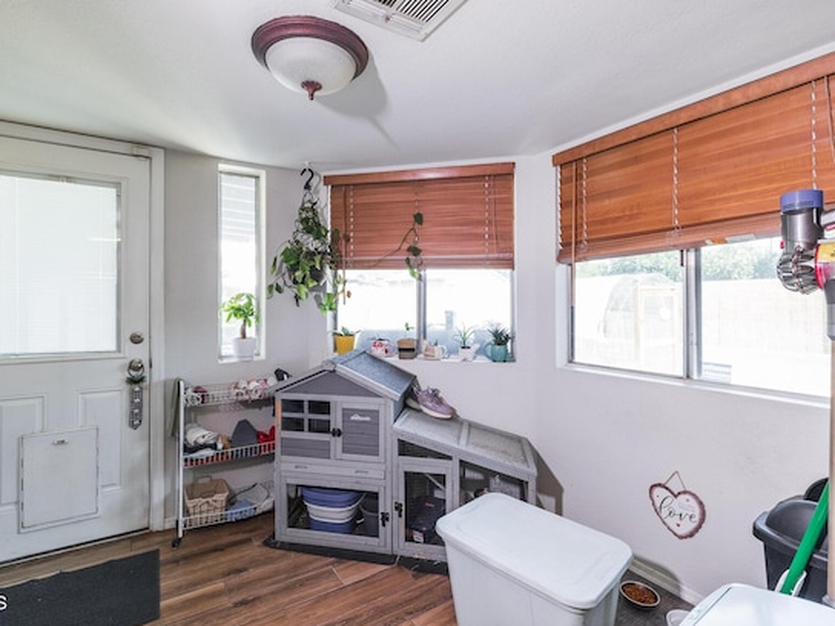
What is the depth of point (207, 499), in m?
2.309
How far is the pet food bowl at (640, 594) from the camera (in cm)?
176.5
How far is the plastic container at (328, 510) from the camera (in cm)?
215.2
